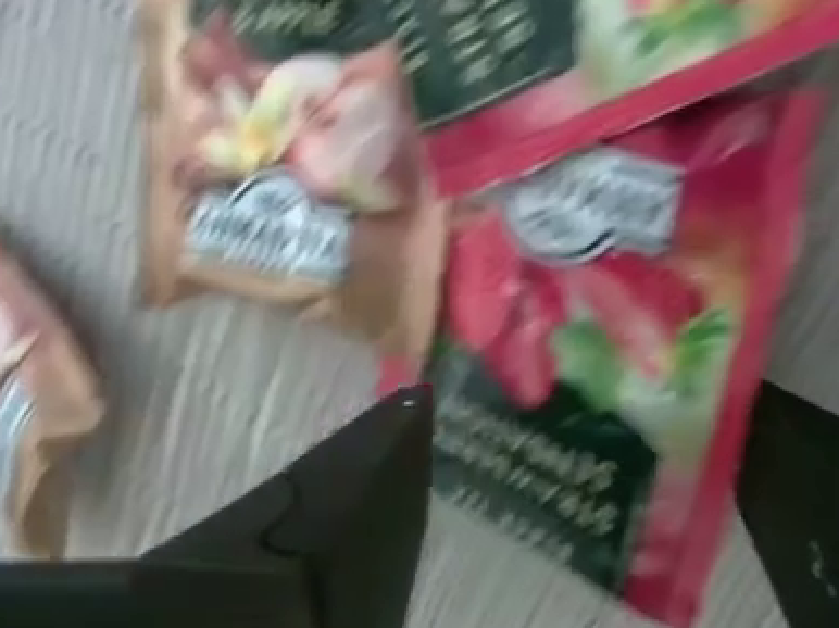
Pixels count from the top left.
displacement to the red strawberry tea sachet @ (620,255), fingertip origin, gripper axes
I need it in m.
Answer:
Right: 0.005m, up: 0.026m, back: 0.007m
